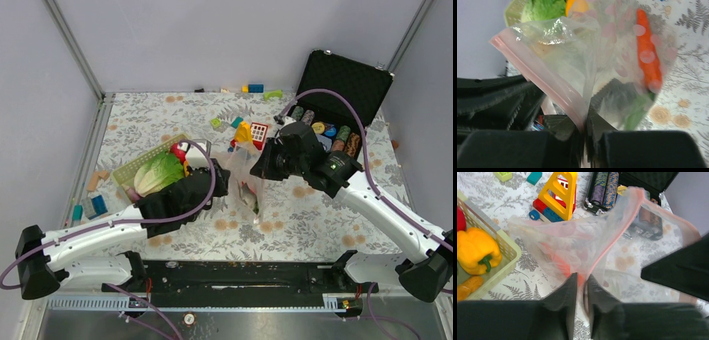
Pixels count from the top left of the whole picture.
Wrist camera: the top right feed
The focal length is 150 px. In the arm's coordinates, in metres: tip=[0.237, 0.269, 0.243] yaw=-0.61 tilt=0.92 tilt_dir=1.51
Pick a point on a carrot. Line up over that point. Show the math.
Carrot: at (648, 56)
Where the gripper would land: (637, 84)
Offset right in the picture ~ 0.013 m
Offset up in the picture ~ 0.056 m
Picture right, in the arm's axes = (cos(yaw), sin(yaw)) = (cos(-0.61), sin(-0.61)) = (0.820, -0.573)
Picture up, in the arm's axes = (-sin(yaw), cos(yaw)) = (0.573, 0.820)
Move = offset right * picture right + offset up * picture up = 0.013 * (0.820, -0.573) + 0.056 * (0.573, 0.820) = (0.043, 0.038) m
New position = tip + move = (0.237, 0.269) + (0.043, 0.038) = (0.280, 0.307) m
Length of the move = sqrt(0.043**2 + 0.038**2) = 0.057 m
Already lined up (within 0.02 m)? 0.057 >= 0.02, so no
